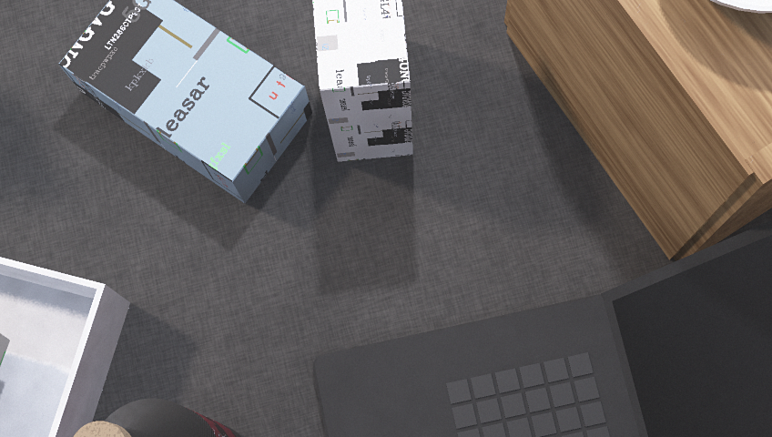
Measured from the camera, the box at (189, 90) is 90.3 cm away.
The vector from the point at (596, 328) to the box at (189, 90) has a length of 36.3 cm.
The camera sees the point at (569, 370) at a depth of 89.2 cm.
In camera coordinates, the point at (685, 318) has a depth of 83.0 cm.
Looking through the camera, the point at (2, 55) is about 98.6 cm away.
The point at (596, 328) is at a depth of 89.9 cm.
